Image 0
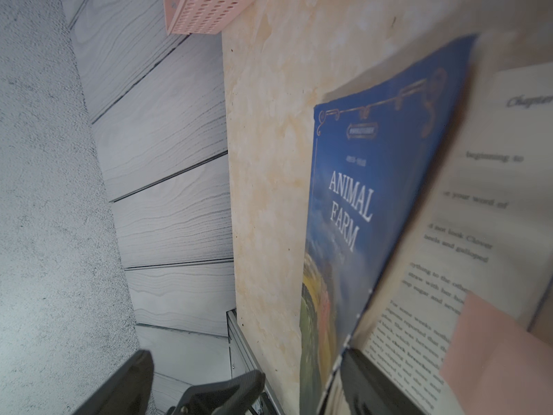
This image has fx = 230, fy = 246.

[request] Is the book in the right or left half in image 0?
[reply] Right
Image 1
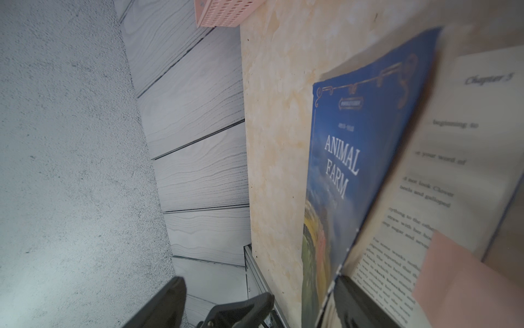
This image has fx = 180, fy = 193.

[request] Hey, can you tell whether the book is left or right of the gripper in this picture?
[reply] Right
